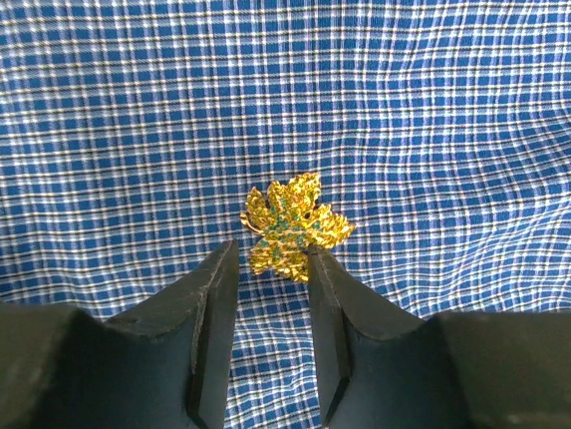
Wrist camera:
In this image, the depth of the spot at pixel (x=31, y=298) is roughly fifteen centimetres.
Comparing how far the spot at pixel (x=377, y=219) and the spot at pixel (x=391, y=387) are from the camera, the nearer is the spot at pixel (x=391, y=387).
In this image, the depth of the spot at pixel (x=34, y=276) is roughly fifteen centimetres.
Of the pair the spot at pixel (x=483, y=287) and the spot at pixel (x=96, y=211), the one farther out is the spot at pixel (x=483, y=287).
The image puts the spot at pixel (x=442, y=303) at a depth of seventeen centimetres.
